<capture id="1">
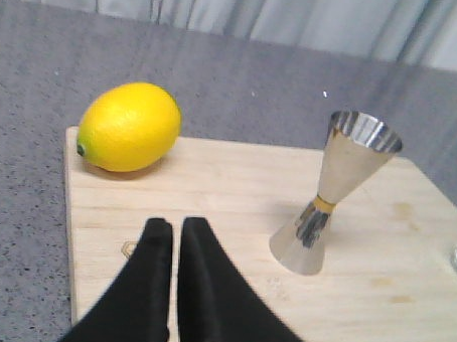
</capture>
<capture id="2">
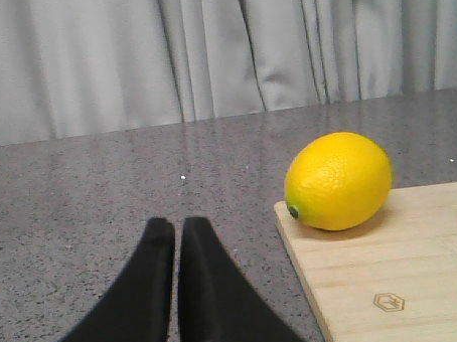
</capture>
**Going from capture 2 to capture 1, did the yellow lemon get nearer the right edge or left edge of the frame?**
Left edge.

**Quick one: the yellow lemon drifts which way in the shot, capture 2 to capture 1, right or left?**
Left.

